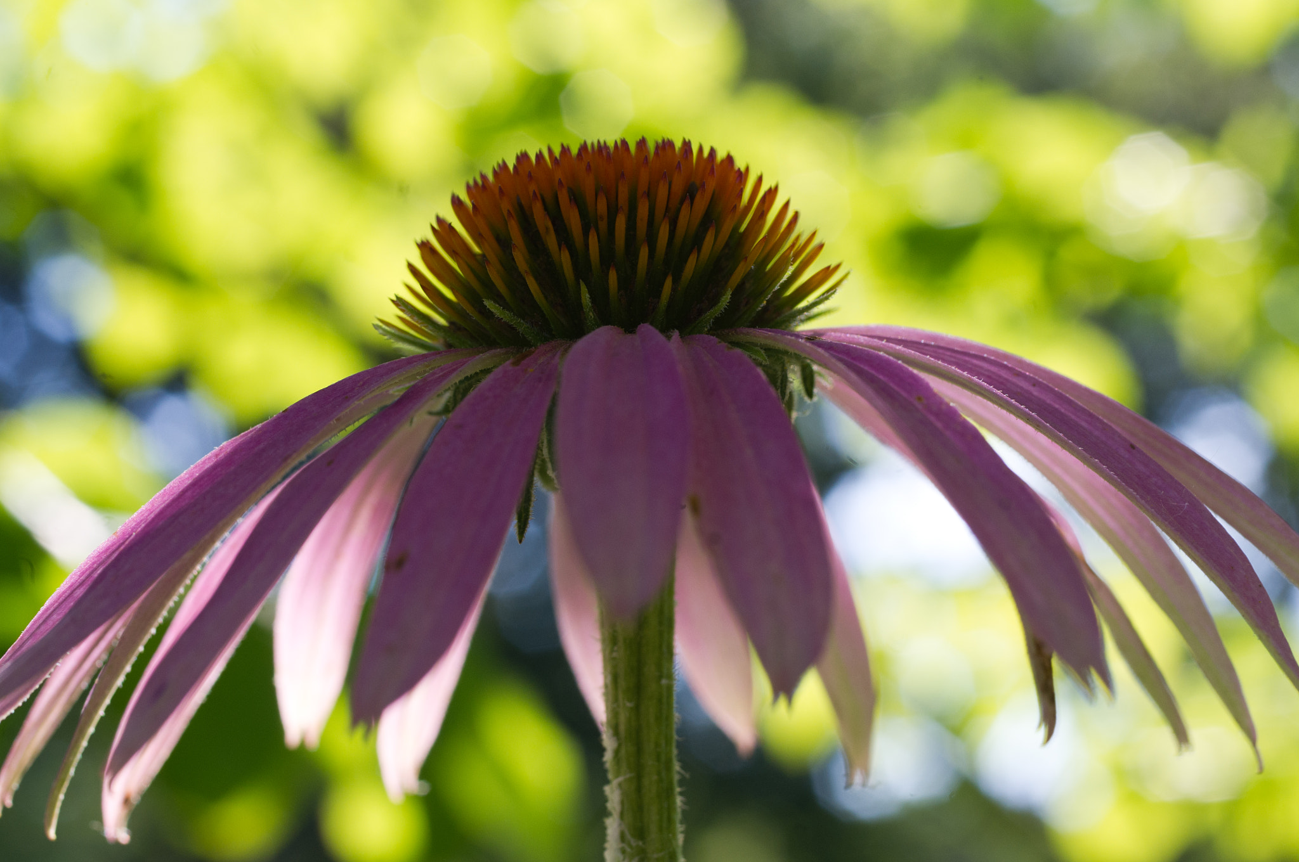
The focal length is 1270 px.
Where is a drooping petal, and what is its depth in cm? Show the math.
Pixel: (264, 562)
Edges: (108, 772), (463, 360)
Apparent size = sqrt((463 - 108)^2 + (772 - 360)^2) = 544 px
Actual size: about 3.8 cm
Depth = focal length * actual size / apparent size = 1270 * 3.8 / 544 = 8.9 cm
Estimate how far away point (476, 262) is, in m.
0.128
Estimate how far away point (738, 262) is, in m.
0.128
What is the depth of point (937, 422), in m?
0.093
